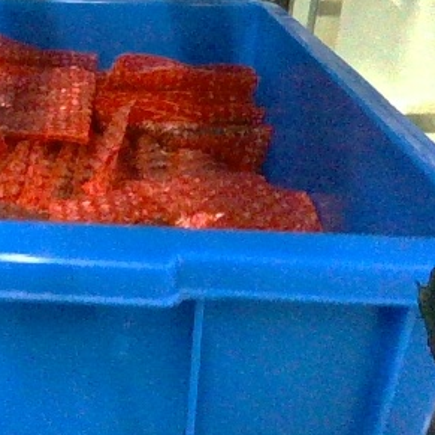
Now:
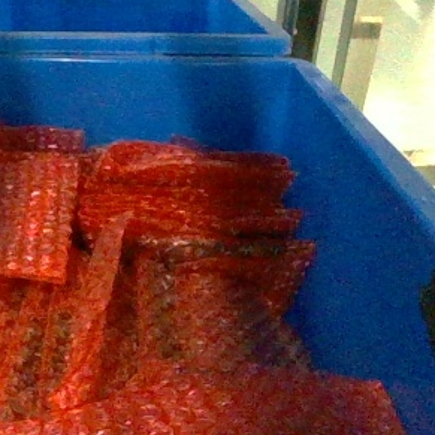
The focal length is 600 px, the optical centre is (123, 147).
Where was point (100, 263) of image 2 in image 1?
[113, 130]
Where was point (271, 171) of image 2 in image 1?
[240, 76]
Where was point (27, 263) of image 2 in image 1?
[61, 129]
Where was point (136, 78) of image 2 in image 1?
[138, 16]
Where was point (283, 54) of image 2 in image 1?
out of view
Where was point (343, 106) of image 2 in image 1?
[292, 25]
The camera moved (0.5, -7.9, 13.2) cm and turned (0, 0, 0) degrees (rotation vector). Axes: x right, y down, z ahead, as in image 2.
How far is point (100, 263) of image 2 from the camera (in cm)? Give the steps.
In image 1: (113, 130)
Lens distortion: small
Corrected for the turn = (113, 130) rotated by (0, 0, 0) degrees = (113, 130)
Parallax in y = 130 - 263 = -133 px
Pixels from centre = 130 - 147 = -17 px
Depth = (focal length * move down - pixels from centre * move ahead) / parallax = (600 * (-7.9) - (-17) * 13.2) / (-133) = (-4740 - (-224.4)) / (-133) = -4515.6 / (-133) = 34.0 cm
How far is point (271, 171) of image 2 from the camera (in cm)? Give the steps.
In image 1: (240, 76)
Lens distortion: small
Corrected for the turn = (240, 76) rotated by (0, 0, 0) degrees = (240, 76)
Parallax in y = 76 - 171 = -95 px
Pixels from centre = 76 - 147 = -71 px
Depth = (focal length * move down - pixels from centre * move ahead) / parallax = (600 * (-7.9) - (-71) * 13.2) / (-95) = (-4740 - (-937.2)) / (-95) = -3802.8 / (-95) = 40.0 cm
